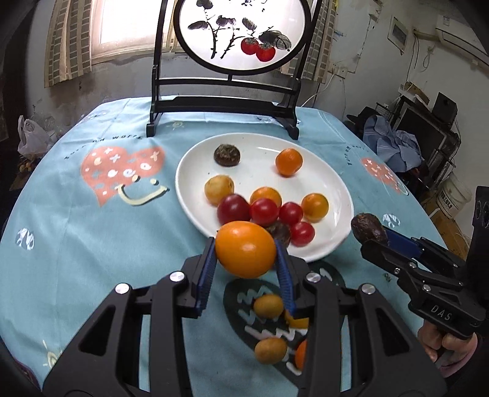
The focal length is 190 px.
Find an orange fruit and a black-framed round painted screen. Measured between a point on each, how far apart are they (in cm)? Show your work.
Orange fruit: at (245, 249), depth ≈ 10.0 cm
Black-framed round painted screen: at (232, 37), depth ≈ 30.6 cm
Gap in the image plane ≈ 37.6 cm
Depth gap = 30.6 - 10.0 = 20.6 cm
Total distance = √(gap in the image plane² + depth gap²) = √(37.6² + 20.6²) = 42.9 cm
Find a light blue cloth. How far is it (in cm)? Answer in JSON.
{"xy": [92, 229], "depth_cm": 17.1}
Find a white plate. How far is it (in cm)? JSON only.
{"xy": [321, 171], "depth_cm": 31.6}
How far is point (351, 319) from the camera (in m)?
0.060
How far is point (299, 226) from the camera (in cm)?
20.4
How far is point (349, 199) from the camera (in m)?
0.254
